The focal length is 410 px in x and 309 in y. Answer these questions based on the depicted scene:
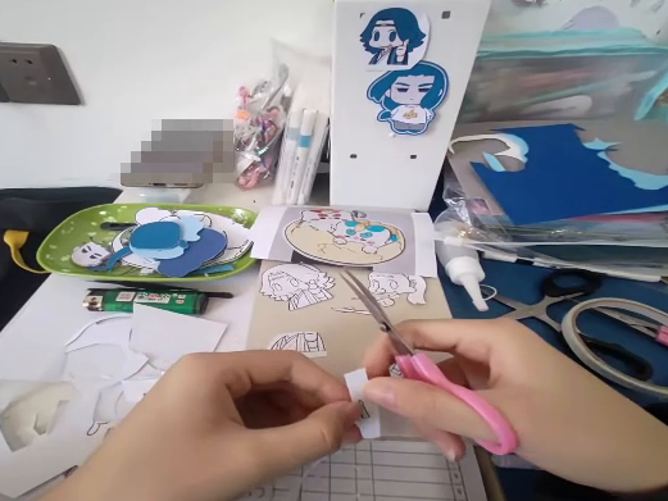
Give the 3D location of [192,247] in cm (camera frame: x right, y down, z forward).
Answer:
(-11.6, -0.4, 32.1)

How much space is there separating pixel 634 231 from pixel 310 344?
251mm

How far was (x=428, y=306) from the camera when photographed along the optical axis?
0.933 feet

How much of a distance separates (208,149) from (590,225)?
1.258ft

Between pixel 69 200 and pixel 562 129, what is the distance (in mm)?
622

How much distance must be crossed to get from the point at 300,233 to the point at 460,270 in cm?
12.9

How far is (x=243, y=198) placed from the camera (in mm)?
418

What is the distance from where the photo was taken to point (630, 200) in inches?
12.24

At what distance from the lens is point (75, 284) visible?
299mm

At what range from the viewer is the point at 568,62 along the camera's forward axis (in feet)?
1.224

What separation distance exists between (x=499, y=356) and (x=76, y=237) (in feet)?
1.133

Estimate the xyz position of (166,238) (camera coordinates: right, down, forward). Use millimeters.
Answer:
(-140, -13, 326)

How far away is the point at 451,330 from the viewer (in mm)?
181

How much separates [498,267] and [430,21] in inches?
9.55

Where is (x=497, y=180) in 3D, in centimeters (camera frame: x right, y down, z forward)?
(12.4, -7.2, 32.2)

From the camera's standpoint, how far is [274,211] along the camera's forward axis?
1.158 feet

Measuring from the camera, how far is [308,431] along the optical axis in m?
0.146

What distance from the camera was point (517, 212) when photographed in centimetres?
30.1

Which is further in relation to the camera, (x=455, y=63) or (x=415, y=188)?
(x=415, y=188)
